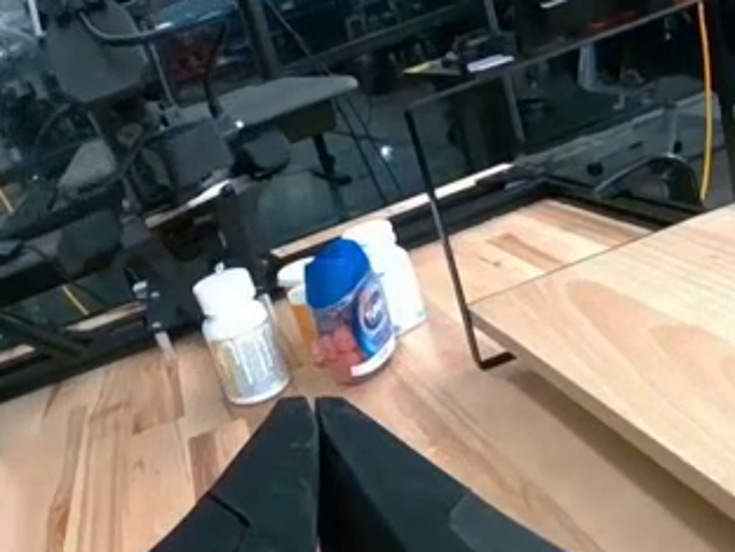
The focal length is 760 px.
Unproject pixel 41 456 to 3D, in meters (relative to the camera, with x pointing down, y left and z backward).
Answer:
(0.147, 0.265, -0.582)

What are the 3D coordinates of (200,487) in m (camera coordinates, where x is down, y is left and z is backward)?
(0.137, 0.109, -0.480)

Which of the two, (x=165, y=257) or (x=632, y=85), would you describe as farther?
(x=632, y=85)

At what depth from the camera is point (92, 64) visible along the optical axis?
1.571ft

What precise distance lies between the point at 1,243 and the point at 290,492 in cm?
115.1

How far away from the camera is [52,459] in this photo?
0.57m

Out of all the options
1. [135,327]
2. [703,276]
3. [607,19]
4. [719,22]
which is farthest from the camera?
[719,22]

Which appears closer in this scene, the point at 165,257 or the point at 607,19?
the point at 165,257

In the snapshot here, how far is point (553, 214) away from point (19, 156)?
3.31 m

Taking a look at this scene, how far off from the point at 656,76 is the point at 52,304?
2457 mm

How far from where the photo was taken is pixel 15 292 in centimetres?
105.1

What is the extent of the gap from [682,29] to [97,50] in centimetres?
262.9

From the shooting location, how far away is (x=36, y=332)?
71.7 centimetres

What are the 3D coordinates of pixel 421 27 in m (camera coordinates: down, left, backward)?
(-1.144, -0.229, -3.620)

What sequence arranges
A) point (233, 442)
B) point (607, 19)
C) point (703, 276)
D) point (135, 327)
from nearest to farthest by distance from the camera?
point (703, 276) → point (233, 442) → point (135, 327) → point (607, 19)

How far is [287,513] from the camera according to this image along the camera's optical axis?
0.07m

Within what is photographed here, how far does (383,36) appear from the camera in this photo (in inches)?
141.46

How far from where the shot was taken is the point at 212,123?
1.717ft

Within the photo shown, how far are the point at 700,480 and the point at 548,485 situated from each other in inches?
3.75

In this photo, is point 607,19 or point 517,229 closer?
point 517,229

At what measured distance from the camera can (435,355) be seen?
1.864ft

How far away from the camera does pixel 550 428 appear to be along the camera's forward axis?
44.4 cm

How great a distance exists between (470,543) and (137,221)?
483 millimetres
